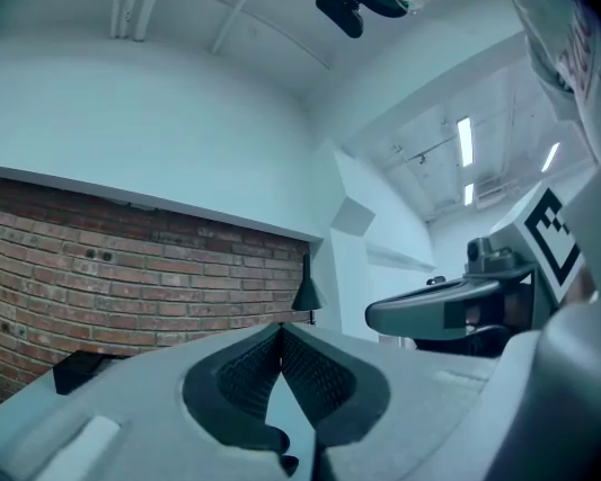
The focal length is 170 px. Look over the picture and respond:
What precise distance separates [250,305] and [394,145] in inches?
121.77

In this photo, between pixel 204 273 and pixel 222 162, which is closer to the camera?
pixel 204 273

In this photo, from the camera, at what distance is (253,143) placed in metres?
0.916

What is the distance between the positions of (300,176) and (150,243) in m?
0.958

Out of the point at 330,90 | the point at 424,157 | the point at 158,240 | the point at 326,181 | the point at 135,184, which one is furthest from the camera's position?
the point at 424,157

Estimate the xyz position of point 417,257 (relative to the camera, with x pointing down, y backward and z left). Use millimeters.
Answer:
(307, -2853, -2177)

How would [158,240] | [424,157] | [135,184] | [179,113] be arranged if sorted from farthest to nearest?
[424,157] > [179,113] > [158,240] > [135,184]

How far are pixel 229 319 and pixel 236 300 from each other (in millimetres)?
92

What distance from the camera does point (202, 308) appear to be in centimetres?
61.4

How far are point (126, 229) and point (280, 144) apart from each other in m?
1.033

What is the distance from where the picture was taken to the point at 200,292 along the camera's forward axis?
0.627m

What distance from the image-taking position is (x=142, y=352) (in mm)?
400

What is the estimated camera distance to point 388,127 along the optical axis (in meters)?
1.082

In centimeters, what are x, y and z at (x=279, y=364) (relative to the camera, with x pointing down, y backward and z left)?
(8.2, -9.7, 1.3)

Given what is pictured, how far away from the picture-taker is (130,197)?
454mm

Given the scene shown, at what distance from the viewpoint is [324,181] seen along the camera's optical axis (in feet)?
3.676

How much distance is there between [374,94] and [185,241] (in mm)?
1591

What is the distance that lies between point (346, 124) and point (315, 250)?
3.412 ft

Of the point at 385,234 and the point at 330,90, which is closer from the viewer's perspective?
the point at 330,90

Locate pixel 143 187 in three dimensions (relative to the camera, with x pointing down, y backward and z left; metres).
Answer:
(-0.199, -0.463, 0.571)

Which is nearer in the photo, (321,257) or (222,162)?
(222,162)

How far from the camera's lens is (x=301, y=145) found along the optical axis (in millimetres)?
1276

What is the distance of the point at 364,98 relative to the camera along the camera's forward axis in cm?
108.2
